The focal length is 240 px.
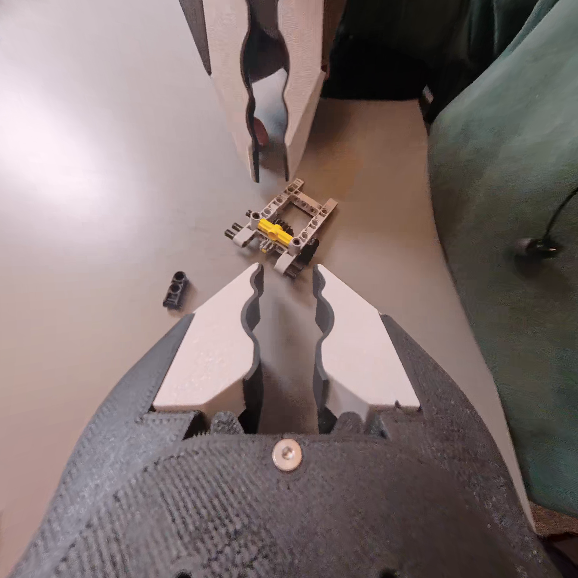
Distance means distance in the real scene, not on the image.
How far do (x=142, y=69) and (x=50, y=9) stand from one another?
0.313 ft

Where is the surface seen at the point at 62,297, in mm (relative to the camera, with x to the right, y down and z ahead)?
(-129, 5, 138)

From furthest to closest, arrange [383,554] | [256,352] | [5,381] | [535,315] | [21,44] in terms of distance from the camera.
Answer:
[21,44]
[535,315]
[5,381]
[256,352]
[383,554]

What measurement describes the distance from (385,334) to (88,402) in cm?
14.8

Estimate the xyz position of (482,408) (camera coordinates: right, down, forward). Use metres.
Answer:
(0.136, 0.084, 0.171)

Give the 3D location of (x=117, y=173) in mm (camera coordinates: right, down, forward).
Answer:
(-123, -83, 173)

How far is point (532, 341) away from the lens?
0.16m

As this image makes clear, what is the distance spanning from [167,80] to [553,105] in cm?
30.0

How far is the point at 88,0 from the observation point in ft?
0.75

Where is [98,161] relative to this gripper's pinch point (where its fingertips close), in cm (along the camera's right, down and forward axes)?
(-13.6, -7.7, 2.0)

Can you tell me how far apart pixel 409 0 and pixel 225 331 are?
13.76 inches

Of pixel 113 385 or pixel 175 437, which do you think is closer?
pixel 175 437

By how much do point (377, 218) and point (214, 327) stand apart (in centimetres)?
18.1

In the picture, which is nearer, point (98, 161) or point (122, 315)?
point (122, 315)

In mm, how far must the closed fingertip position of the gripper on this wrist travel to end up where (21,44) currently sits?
283

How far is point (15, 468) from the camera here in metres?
0.11

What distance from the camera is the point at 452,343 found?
185 millimetres

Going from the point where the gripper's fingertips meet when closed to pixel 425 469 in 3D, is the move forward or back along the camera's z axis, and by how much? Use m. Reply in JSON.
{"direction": "back", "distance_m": 0.105}

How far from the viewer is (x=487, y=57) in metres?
0.27

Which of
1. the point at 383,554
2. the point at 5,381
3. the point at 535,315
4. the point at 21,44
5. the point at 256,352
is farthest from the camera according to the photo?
the point at 21,44

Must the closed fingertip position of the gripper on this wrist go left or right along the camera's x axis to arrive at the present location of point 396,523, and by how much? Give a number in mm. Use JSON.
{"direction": "right", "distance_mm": 18}

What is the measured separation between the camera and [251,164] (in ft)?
0.56

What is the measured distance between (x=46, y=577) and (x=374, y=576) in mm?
50

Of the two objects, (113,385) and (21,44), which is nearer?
(113,385)

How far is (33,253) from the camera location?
14.3cm

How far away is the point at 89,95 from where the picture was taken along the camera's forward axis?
19.1 cm

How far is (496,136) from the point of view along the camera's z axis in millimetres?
198
